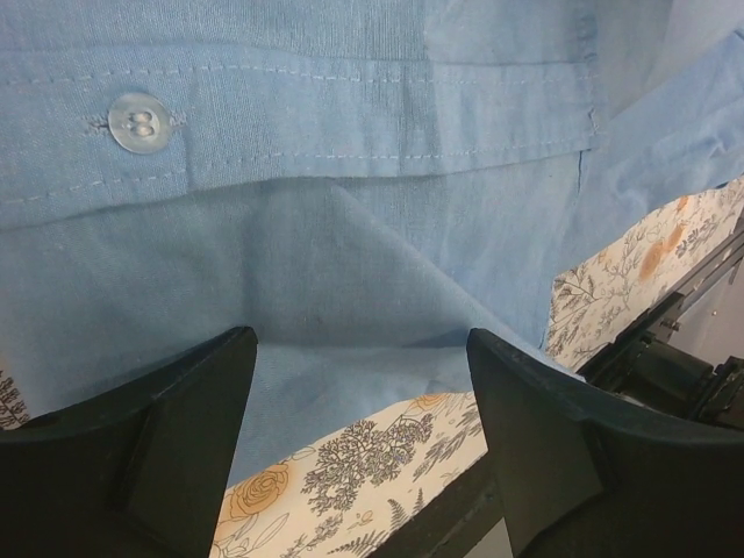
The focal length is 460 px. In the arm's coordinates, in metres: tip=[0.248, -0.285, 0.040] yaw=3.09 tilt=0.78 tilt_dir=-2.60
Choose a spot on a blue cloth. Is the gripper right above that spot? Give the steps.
Blue cloth: pixel (367, 191)
Spot straight below the gripper: (336, 322)
Gap right in the image ≈ 0.013 m
Gap up in the image ≈ 0.045 m
Image right, in the arm's axes = (cos(yaw), sin(yaw)) = (cos(3.09), sin(3.09)) = (-0.999, 0.052)
Image up, in the arm's axes = (-sin(yaw), cos(yaw)) = (-0.052, -0.999)
Move = gap right * image right + gap up * image up = 0.013 * (-0.999, 0.052) + 0.045 * (-0.052, -0.999) = (-0.015, -0.044) m
Target = tip + move = (0.248, -0.285) + (-0.015, -0.044) = (0.233, -0.329) m
Distance to move = sqrt((-0.015)^2 + (-0.044)^2) = 0.046 m
Lined up (within 0.02 m)? 0.046 >= 0.02, so no
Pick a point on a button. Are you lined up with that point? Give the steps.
Button: pixel (141, 128)
Spot straight below the gripper: (336, 322)
Gap right in the image ≈ -0.050 m
Gap up in the image ≈ 0.069 m
Image right, in the arm's axes = (cos(yaw), sin(yaw)) = (cos(3.09), sin(3.09)) = (-0.999, 0.052)
Image up, in the arm's axes = (-sin(yaw), cos(yaw)) = (-0.052, -0.999)
Move = gap right * image right + gap up * image up = -0.050 * (-0.999, 0.052) + 0.069 * (-0.052, -0.999) = (0.046, -0.072) m
Target = tip + move = (0.248, -0.285) + (0.046, -0.072) = (0.294, -0.357) m
Distance to move = sqrt(0.046^2 + (-0.072)^2) = 0.085 m
Lined up (within 0.02 m)? 0.085 >= 0.02, so no
